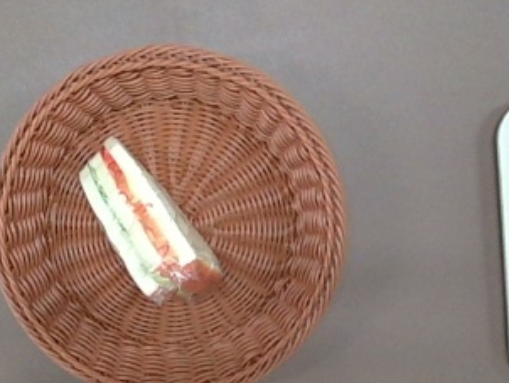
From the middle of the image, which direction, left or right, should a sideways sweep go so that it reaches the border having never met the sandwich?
right
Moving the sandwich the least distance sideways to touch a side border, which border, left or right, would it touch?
left
